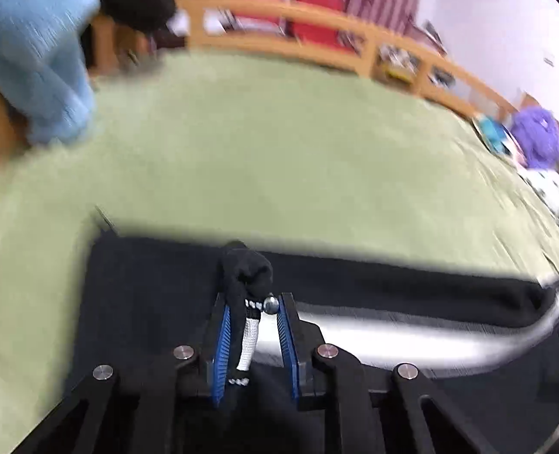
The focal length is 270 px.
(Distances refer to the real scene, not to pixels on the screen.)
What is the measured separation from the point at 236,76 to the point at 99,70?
41.3cm

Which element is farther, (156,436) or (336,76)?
(336,76)

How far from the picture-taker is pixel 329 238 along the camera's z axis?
0.944 ft

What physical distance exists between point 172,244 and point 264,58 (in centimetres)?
85.3

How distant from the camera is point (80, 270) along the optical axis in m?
0.192

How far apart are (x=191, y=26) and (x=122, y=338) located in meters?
0.982

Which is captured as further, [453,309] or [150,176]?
[150,176]

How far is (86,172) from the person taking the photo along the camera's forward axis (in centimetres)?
29.0

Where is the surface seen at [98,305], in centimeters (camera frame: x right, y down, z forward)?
(-14.0, 6.1, 16.6)

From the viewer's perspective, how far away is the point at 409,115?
2.444 ft

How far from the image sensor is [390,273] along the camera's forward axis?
0.807 feet

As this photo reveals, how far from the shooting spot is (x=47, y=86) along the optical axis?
0.254 m

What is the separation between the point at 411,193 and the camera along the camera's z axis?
1.312ft

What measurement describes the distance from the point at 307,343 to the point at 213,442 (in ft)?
0.360

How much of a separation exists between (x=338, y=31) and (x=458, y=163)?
1.718m

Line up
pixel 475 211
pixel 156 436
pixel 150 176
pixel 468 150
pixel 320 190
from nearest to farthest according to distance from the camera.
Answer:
pixel 156 436 → pixel 150 176 → pixel 320 190 → pixel 475 211 → pixel 468 150

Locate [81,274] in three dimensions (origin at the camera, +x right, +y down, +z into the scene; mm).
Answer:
(-176, 42, 186)

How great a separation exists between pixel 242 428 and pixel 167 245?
0.161 meters

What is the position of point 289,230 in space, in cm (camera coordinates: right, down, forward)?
(1.1, 0.4, 28.6)

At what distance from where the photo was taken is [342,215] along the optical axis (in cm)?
32.0

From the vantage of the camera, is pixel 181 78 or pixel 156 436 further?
pixel 181 78

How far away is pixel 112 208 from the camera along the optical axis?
10.14 inches

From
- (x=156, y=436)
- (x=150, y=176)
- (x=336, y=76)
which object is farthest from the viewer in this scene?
(x=336, y=76)
